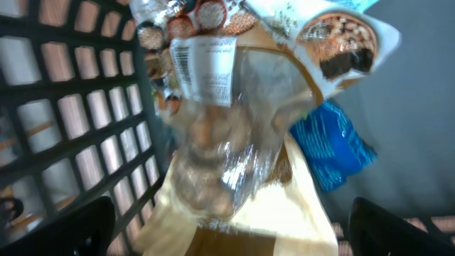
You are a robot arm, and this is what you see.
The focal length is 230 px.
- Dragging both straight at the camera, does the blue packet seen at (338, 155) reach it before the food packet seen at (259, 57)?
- No.
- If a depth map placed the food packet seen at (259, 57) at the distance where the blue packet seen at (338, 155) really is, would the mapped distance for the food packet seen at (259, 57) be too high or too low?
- Too high.
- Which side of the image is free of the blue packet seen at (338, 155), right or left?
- Left.
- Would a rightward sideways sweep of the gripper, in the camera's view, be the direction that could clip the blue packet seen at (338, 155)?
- Yes.
